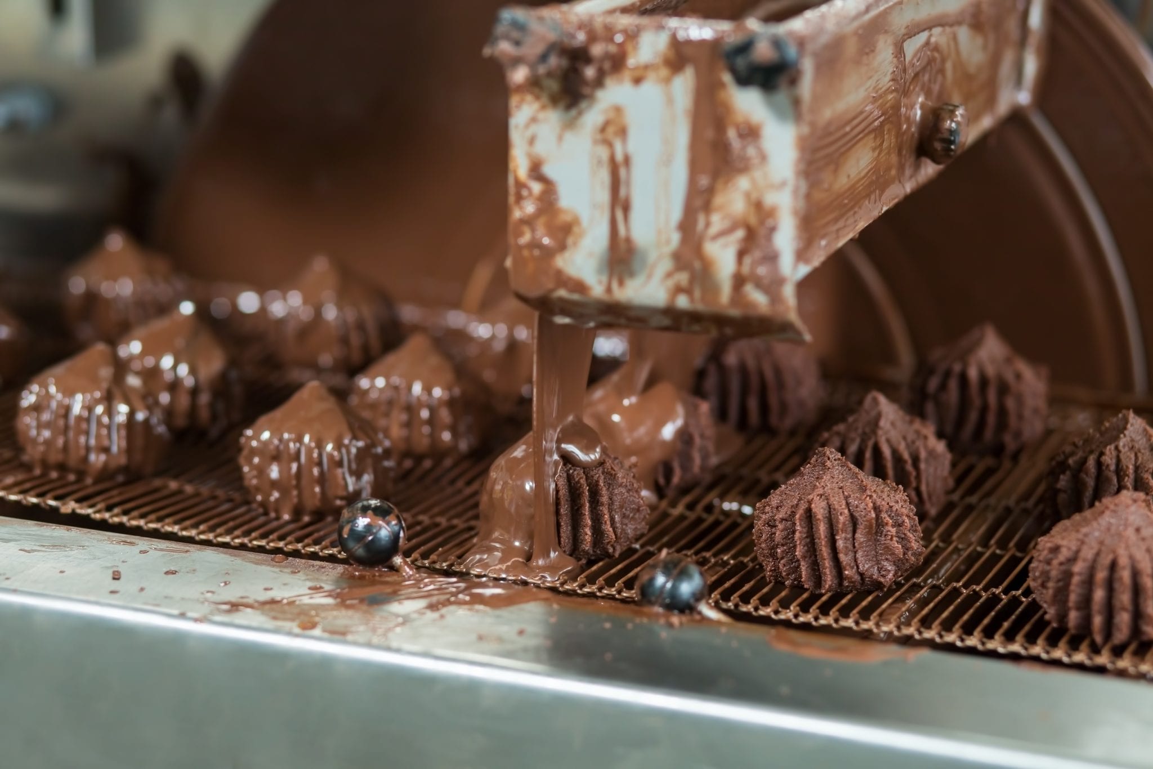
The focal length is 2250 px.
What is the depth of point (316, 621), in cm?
41.1
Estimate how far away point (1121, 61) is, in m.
0.55
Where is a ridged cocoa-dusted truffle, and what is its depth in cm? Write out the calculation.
Position in the image: (836, 530)
Endpoints: (753, 522), (920, 536)
Apparent span = sqrt((920 - 753)^2 + (536 - 522)^2) = 168 px
Physical span: about 3.3 cm
Depth = focal length * physical span / apparent span = 2250 * 3.3 / 168 = 44.2 cm
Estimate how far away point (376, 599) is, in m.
0.42
